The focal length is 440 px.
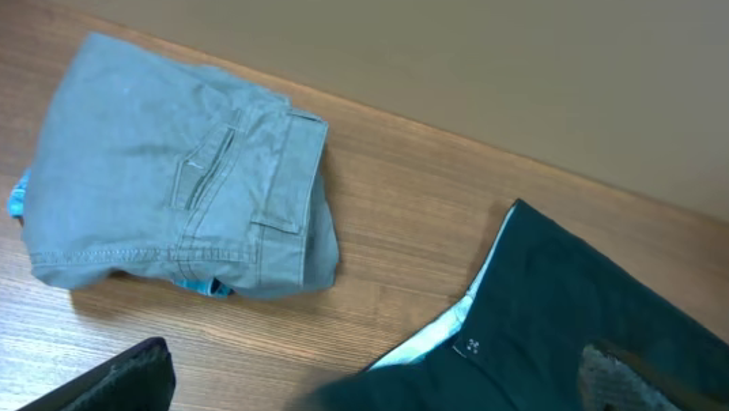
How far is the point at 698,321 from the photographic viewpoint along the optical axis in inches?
23.22

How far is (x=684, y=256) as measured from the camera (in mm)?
660

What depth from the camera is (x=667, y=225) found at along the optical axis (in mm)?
690

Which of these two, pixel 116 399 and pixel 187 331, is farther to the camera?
pixel 187 331

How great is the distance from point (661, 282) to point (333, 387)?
50.0 centimetres

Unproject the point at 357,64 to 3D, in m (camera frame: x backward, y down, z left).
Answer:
(-0.595, -0.190, 0.010)

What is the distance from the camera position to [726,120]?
22.55 inches

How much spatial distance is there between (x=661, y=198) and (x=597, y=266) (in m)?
0.260

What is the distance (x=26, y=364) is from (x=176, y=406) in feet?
0.403

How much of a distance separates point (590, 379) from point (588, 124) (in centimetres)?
61.1

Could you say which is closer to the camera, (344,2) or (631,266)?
(344,2)

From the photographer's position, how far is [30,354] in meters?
0.370

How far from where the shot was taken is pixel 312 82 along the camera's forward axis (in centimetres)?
63.1

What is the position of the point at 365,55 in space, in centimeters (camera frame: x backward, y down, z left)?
(-58.2, -19.8, -0.1)

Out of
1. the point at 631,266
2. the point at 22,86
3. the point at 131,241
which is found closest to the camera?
the point at 131,241

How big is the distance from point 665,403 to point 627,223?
2.293 feet

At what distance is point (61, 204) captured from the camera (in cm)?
35.8

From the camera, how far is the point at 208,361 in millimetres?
402

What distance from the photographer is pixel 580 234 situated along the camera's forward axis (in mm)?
623

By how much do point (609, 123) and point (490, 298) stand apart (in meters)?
0.318

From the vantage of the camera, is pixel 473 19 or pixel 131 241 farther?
pixel 473 19

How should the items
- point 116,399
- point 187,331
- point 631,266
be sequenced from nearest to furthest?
point 116,399 < point 187,331 < point 631,266

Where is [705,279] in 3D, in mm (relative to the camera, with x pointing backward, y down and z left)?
(-644, 112, -517)
